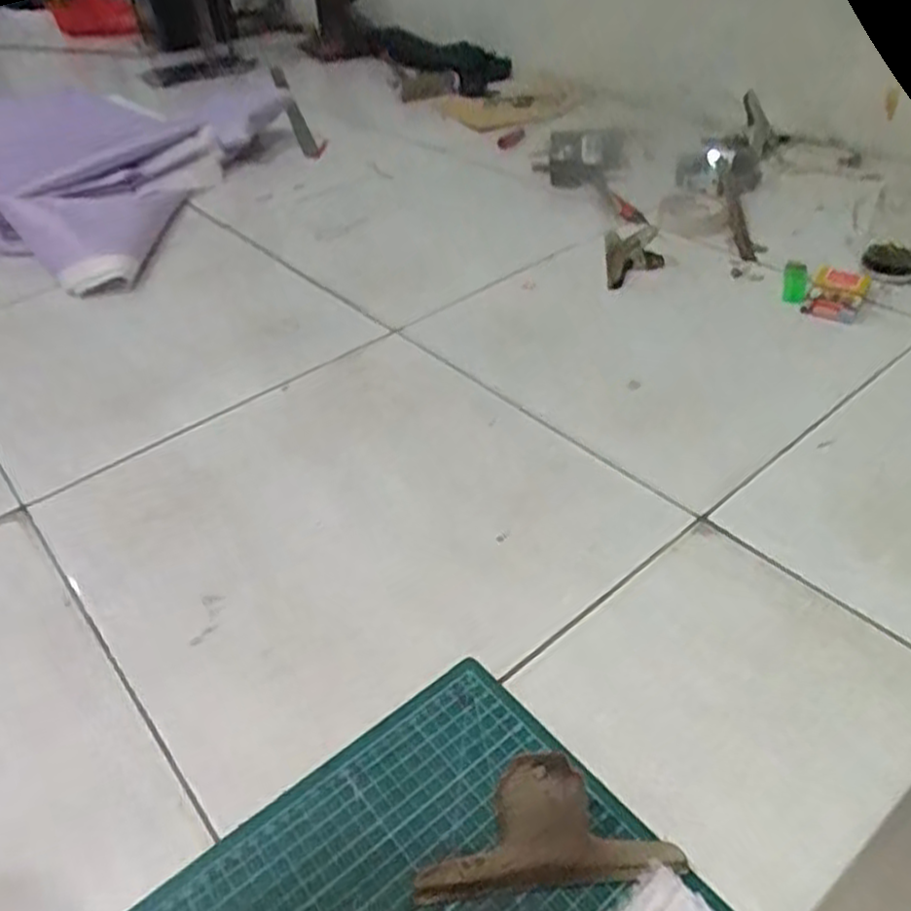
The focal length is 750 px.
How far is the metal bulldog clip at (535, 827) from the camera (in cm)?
39.8
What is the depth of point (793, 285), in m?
0.836
